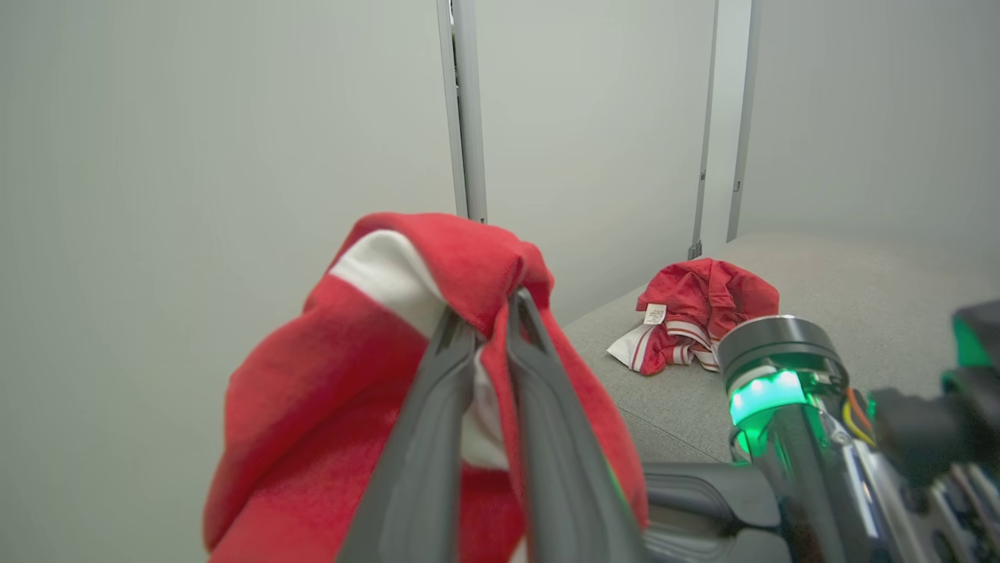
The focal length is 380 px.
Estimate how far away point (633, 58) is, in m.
0.980
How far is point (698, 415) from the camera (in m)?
0.419
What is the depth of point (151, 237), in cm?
44.0
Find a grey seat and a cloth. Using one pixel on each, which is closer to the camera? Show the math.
Grey seat: at (880, 292), depth: about 62.0 cm
Cloth: at (713, 295), depth: about 44.8 cm
Compare the depths: 44.8 < 62.0
Answer: cloth
